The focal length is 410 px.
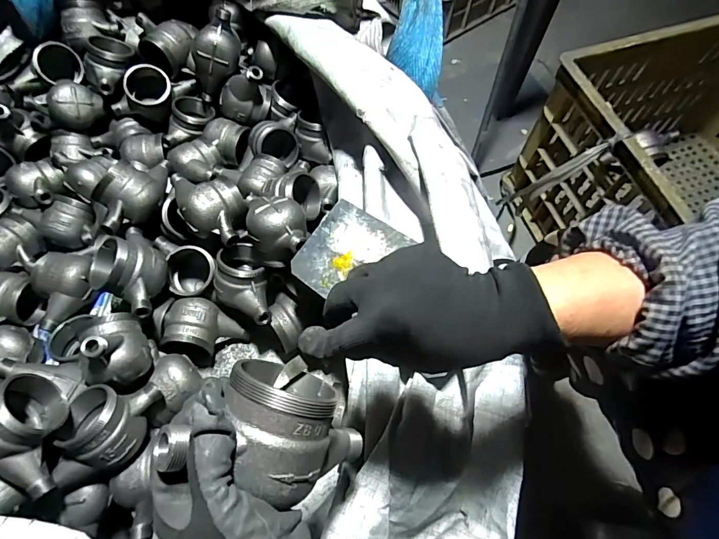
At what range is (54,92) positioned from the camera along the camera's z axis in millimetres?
716

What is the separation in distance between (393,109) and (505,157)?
1.579 ft

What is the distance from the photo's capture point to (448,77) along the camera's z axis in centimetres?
107.7

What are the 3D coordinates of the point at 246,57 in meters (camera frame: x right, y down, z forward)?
(-0.244, -0.452, 0.867)

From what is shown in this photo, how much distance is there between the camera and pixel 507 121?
39.62 inches

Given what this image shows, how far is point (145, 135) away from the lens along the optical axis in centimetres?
75.4

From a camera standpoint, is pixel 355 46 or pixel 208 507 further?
pixel 355 46

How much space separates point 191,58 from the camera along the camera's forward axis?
0.739 m

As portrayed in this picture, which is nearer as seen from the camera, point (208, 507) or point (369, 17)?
point (208, 507)

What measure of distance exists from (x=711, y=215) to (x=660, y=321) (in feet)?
0.357

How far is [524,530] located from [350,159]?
66.0cm

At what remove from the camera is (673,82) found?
0.834 meters

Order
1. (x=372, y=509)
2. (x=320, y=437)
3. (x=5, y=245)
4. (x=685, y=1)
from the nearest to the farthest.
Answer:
(x=320, y=437), (x=372, y=509), (x=5, y=245), (x=685, y=1)

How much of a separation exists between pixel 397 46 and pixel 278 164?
0.272 metres

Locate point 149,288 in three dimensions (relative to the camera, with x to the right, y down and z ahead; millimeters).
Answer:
(-300, 27, 571)

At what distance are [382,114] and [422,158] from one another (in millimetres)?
96

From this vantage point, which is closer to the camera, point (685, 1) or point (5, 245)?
point (5, 245)

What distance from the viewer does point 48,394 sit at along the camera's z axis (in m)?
0.480

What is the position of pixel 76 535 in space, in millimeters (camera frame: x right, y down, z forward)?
(-269, 253, 378)

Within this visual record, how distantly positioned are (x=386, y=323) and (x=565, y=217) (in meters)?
0.678

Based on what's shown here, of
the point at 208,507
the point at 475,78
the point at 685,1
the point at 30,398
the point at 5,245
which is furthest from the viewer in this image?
the point at 685,1

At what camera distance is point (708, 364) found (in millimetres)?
284

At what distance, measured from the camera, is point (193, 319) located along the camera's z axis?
0.597 meters
